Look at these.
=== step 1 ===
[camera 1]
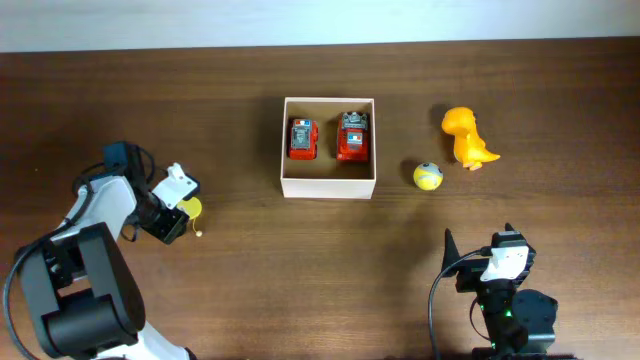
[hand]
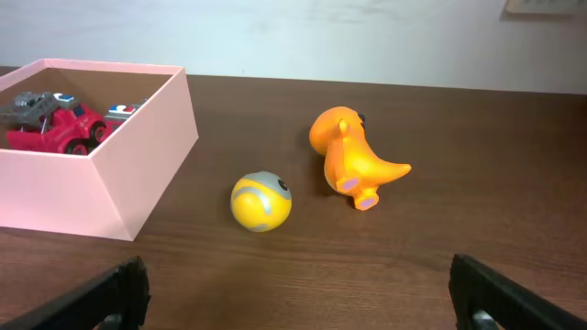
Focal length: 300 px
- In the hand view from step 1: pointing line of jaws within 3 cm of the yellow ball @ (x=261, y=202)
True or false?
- False.
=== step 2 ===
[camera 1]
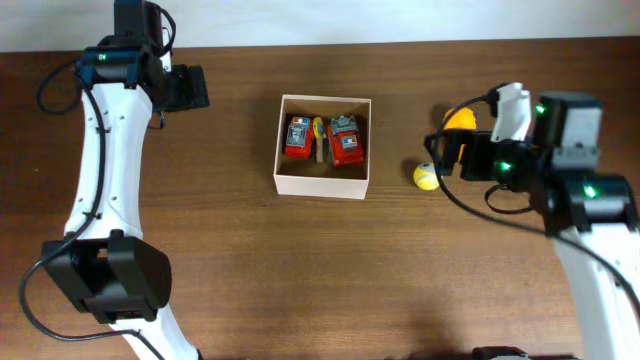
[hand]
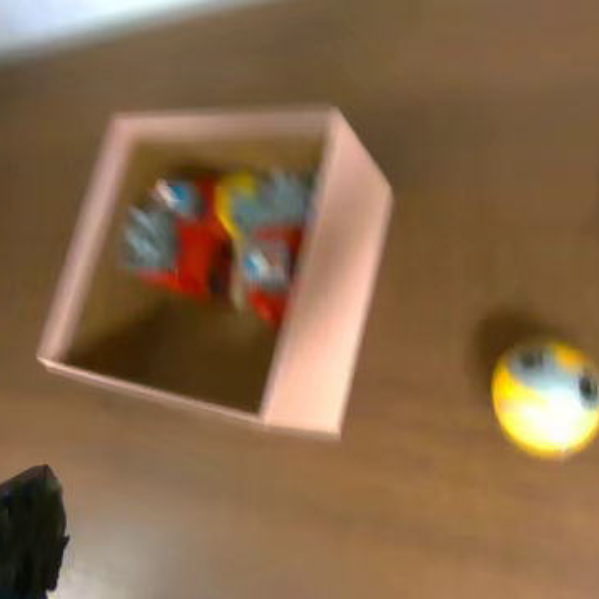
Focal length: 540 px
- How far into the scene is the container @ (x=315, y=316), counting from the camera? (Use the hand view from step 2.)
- 32.0 cm.
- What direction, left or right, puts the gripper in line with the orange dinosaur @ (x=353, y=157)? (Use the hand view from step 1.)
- Right.
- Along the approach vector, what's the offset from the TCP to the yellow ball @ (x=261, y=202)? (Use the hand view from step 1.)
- 15.2 cm.
